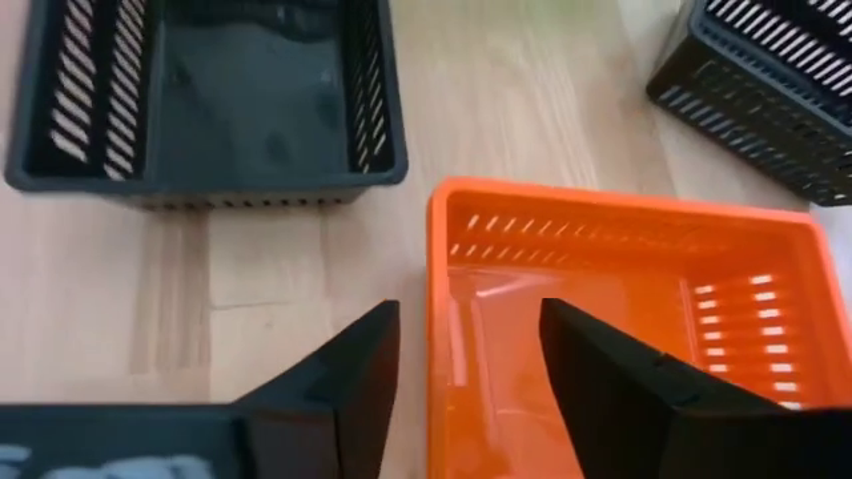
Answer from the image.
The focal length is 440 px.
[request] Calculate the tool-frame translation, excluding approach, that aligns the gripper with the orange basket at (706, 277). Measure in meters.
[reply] It's 0.120 meters to the right and 0.030 meters down in the gripper's frame.
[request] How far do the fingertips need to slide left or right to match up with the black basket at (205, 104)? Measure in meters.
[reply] 0.105 meters to the left, roughly.
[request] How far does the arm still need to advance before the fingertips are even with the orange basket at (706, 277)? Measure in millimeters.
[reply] 88 millimeters forward.
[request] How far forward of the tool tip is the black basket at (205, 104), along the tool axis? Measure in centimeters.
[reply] Approx. 9.7 centimeters.
